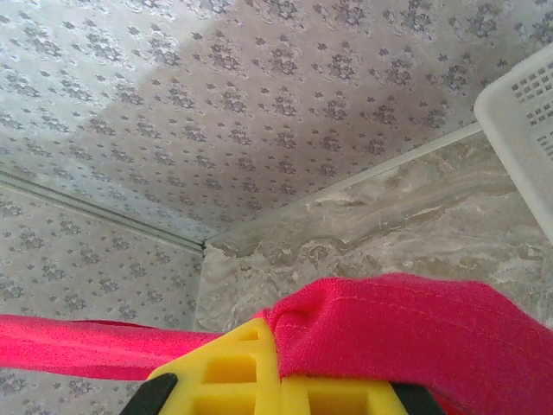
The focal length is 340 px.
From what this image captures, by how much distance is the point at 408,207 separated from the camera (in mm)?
589

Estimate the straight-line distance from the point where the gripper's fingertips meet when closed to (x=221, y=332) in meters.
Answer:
0.789

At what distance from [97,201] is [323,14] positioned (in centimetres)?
73.4

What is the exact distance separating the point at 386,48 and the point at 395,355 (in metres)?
0.488

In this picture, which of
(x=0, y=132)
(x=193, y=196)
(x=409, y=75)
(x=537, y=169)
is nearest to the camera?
(x=537, y=169)

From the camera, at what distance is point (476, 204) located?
508 mm

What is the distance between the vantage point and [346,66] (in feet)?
1.617

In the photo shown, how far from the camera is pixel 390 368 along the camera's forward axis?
6.3 centimetres

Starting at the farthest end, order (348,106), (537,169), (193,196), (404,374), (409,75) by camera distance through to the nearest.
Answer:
(193,196)
(348,106)
(409,75)
(537,169)
(404,374)

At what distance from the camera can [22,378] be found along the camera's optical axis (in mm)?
682

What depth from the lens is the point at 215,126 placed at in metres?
0.616

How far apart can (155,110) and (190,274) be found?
1.959 ft

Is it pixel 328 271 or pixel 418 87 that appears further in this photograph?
pixel 328 271

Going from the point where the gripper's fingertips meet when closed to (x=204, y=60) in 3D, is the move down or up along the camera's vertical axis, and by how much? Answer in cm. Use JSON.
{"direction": "up", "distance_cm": 25.2}

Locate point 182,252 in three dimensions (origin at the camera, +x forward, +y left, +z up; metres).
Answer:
(1.052, 0.296, -0.138)

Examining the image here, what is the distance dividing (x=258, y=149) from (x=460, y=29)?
379 mm

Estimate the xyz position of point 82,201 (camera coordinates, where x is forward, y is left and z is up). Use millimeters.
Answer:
(864, 503, 18)

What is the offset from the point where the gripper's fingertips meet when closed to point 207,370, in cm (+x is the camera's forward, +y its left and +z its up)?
(-2.5, 1.5, 0.2)

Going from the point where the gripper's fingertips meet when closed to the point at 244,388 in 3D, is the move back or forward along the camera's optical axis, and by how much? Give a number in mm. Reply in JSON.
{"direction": "back", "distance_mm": 34}

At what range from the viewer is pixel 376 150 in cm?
65.4

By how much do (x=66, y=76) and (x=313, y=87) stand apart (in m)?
0.392

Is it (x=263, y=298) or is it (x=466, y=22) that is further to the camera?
(x=263, y=298)

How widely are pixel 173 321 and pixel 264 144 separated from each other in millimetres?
602

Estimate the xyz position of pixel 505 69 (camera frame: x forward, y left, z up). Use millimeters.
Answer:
(485, -330, 201)

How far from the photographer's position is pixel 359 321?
2.77 inches

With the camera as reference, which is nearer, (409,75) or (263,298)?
(409,75)

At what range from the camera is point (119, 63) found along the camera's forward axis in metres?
0.505
